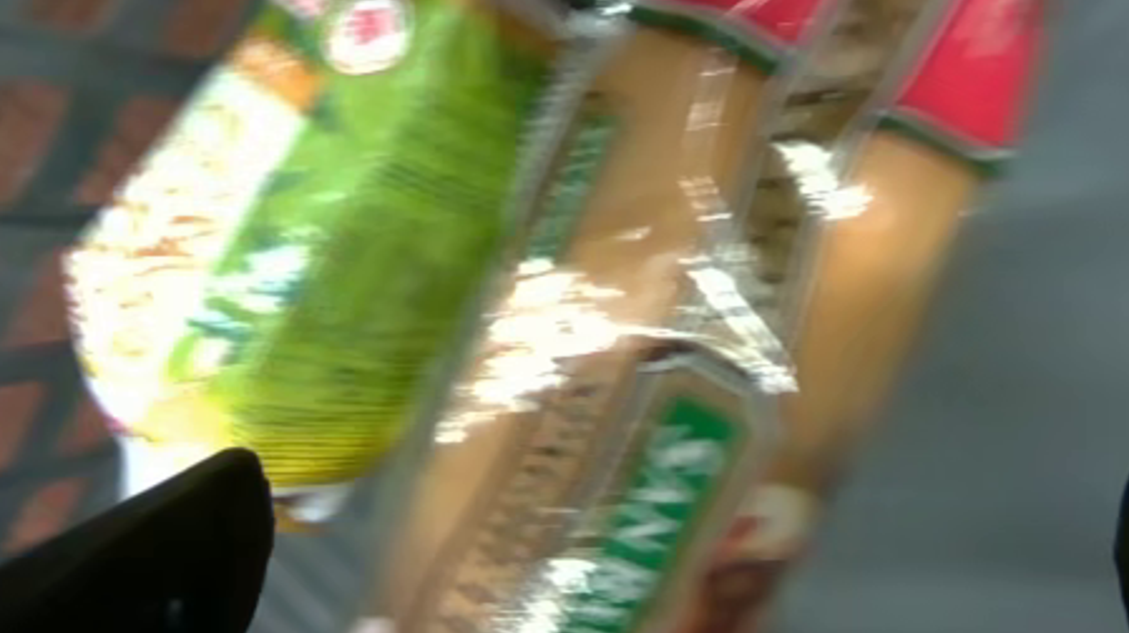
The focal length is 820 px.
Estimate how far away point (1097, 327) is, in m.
0.162
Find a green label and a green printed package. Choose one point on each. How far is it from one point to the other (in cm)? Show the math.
Green label: pixel (607, 616), depth ≈ 14.1 cm
Green printed package: pixel (282, 257), depth ≈ 14.2 cm
Offset in the image plane ≈ 8.4 cm
Depth offset = 14.2 - 14.1 = 0.1 cm
Straight-line distance = √(offset in the image plane² + depth offset²) = √(8.4² + 0.1²) = 8.4 cm
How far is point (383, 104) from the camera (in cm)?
13.8
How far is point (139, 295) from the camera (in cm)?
14.9
